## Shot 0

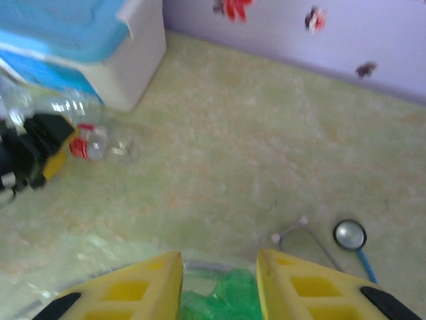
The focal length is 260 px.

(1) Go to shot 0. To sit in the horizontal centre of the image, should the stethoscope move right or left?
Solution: left
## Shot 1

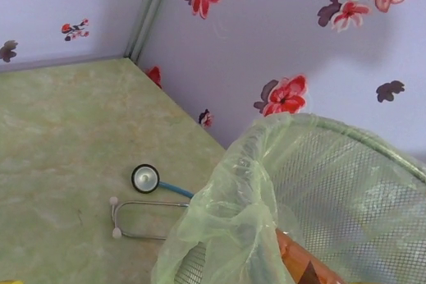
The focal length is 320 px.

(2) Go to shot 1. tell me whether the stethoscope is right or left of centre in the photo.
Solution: left
